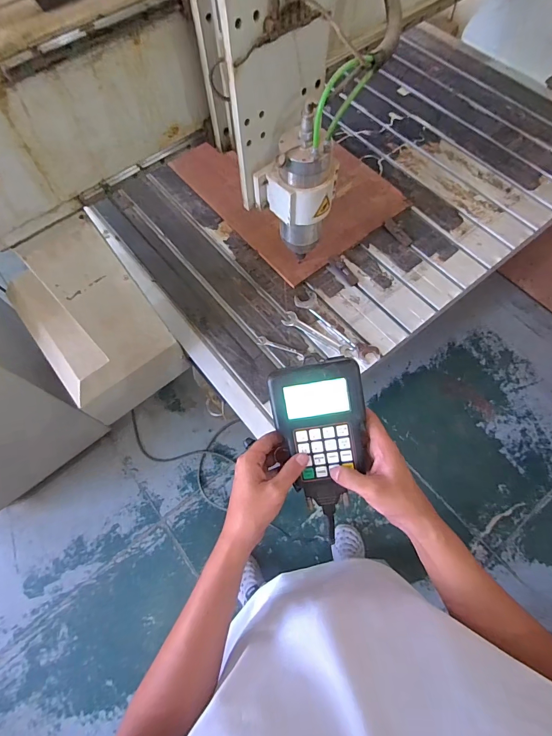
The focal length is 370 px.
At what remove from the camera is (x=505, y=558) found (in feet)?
4.361

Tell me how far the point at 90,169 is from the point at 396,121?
1.005 meters

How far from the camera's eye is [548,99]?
4.120 ft

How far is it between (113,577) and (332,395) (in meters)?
1.390

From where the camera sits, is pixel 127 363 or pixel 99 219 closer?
pixel 127 363

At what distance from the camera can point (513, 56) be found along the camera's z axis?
1.268m

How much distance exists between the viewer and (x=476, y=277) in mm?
962

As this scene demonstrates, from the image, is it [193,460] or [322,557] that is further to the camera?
[193,460]

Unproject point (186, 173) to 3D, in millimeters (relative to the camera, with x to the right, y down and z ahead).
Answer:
(-268, -583, 1121)

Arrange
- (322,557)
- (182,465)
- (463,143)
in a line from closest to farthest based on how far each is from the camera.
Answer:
(463,143) → (322,557) → (182,465)

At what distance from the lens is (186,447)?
1570 millimetres

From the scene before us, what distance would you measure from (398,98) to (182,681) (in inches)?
62.10

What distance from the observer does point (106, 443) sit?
1540 mm

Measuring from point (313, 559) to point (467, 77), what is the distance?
5.884 ft

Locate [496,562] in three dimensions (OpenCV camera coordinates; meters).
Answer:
(0.807, 0.716, 1.325)

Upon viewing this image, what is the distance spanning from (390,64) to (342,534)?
1.679 m

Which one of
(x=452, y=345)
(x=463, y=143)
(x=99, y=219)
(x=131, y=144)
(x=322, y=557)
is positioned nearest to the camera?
(x=131, y=144)

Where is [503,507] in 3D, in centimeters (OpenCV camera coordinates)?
(88.2, 54.2, 141.1)

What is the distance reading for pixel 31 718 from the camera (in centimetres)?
121.1

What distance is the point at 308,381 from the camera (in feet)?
1.375

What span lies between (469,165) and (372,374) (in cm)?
83.3

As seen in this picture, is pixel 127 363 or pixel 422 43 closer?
pixel 127 363

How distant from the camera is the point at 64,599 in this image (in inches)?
52.49
